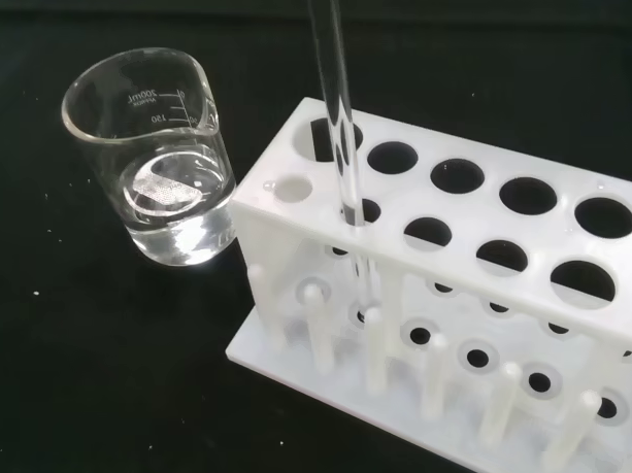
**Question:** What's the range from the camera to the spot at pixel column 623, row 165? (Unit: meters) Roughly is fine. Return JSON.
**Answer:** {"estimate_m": 0.36}

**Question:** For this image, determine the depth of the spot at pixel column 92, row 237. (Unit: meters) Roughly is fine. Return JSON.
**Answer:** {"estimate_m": 0.37}

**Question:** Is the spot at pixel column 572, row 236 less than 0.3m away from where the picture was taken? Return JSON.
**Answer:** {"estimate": true}

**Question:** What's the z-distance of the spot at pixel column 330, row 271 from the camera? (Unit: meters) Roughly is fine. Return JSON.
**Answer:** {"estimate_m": 0.33}

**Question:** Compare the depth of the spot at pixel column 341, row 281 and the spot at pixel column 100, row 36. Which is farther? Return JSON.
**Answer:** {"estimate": "spot at pixel column 100, row 36"}

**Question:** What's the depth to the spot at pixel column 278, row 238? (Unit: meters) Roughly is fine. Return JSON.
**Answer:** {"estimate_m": 0.28}

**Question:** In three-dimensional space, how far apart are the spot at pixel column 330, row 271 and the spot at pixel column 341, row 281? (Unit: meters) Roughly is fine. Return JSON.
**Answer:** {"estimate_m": 0.01}

